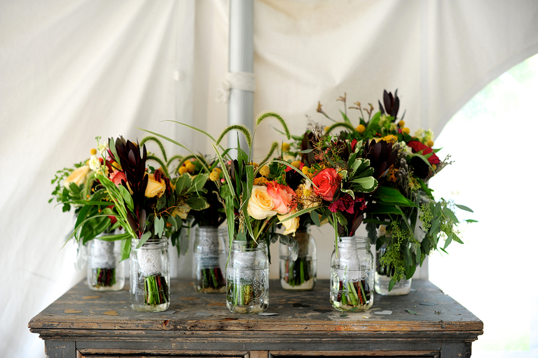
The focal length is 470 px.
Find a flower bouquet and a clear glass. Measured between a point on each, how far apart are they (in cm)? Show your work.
Flower bouquet: at (402, 195), depth ≈ 108.5 cm
Clear glass: at (352, 275), depth ≈ 108.8 cm
Gap in the image plane ≈ 21.7 cm
Depth gap = 108.8 − 108.5 = 0.3 cm
Total distance = √(gap in the image plane² + depth gap²) = √(21.7² + 0.3²) = 21.7 cm
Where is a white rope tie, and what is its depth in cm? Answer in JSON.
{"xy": [235, 83], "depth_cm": 145.0}
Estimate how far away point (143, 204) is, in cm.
109.1
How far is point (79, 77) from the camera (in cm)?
144.0
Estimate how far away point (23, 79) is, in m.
1.41
